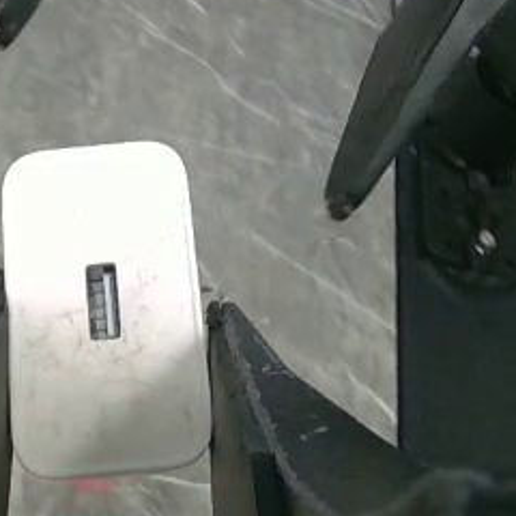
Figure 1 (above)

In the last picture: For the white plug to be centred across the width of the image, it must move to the right.
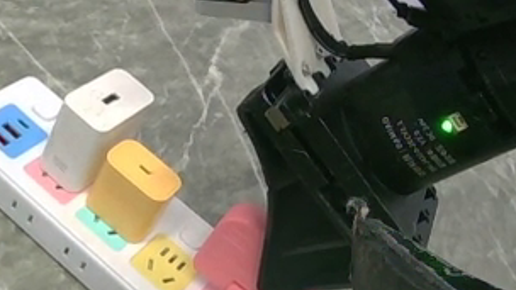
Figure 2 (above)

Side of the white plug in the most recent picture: left.
